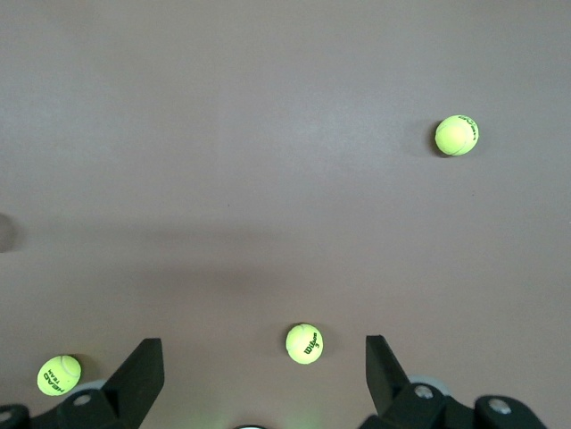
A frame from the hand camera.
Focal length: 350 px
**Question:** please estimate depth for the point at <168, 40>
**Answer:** It's about 59.9 cm away.

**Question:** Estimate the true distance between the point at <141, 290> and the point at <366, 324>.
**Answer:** About 43.7 cm.

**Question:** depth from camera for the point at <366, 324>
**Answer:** Maybe 66.6 cm.

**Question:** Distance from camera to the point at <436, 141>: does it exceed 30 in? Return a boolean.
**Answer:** False

